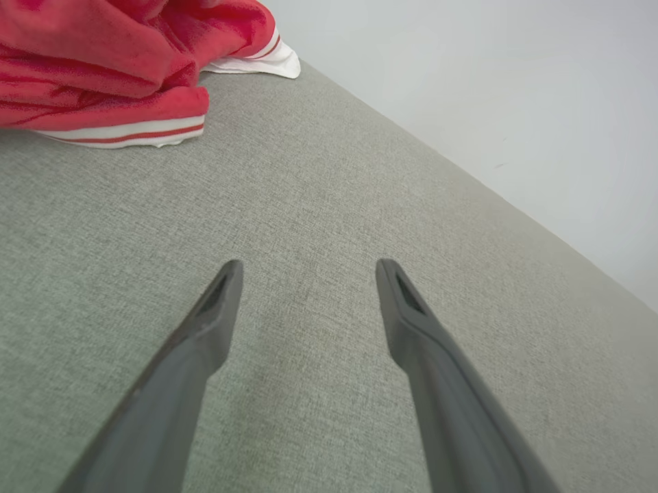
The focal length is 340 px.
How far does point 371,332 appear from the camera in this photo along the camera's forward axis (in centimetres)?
17.8

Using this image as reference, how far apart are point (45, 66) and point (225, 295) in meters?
0.12

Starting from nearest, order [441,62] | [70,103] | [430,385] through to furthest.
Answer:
1. [430,385]
2. [70,103]
3. [441,62]

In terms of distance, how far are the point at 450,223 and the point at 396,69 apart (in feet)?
1.20

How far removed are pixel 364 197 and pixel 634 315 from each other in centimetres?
43.4

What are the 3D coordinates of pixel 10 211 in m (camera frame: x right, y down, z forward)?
(-0.127, -0.014, 0.122)

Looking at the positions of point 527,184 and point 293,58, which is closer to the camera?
point 293,58

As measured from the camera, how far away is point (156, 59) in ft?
0.44

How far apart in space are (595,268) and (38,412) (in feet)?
2.02

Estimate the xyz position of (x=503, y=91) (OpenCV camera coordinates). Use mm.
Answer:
(273, -244, 547)

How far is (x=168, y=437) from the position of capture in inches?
2.33

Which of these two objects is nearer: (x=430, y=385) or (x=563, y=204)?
(x=430, y=385)

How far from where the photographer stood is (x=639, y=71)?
1.654 feet

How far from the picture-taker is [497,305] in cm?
25.1

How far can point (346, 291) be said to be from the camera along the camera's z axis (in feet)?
0.60

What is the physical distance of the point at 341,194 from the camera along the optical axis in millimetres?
231

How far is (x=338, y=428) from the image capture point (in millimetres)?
143
